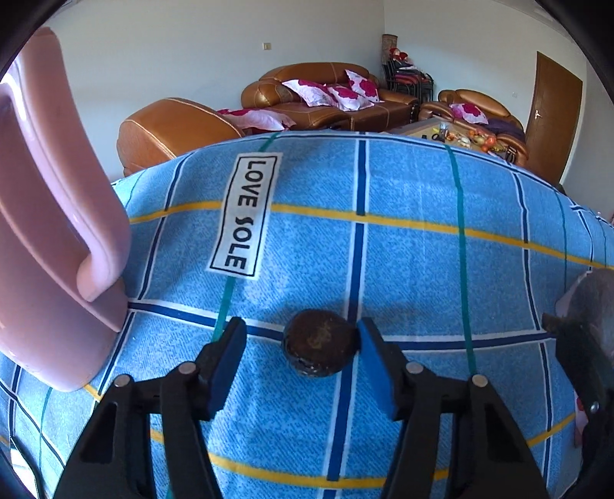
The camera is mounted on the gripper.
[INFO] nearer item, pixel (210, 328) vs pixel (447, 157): Pixel (210, 328).
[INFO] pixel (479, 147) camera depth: 115.8 cm.
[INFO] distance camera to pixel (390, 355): 8.3 cm.
